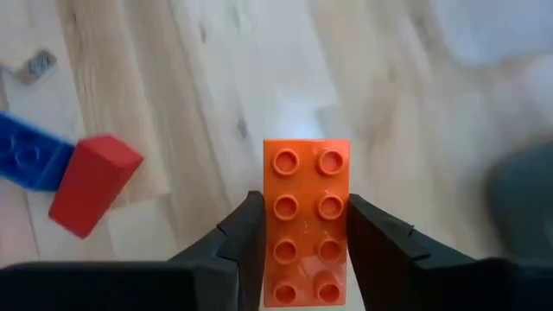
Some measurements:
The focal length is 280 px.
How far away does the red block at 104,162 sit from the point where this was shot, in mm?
It's 165 millimetres away.
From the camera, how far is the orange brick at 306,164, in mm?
Roughly 101 millimetres from the viewpoint.
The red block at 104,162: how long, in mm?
around 62 millimetres
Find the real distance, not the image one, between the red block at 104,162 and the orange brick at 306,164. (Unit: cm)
My estimate is 13.0 centimetres.
